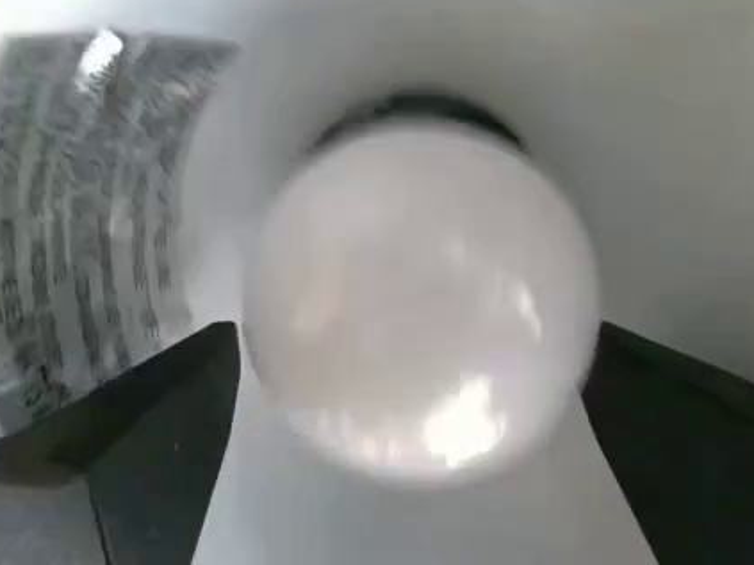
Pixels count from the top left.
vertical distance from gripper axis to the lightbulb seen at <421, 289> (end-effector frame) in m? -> 0.020 m up.
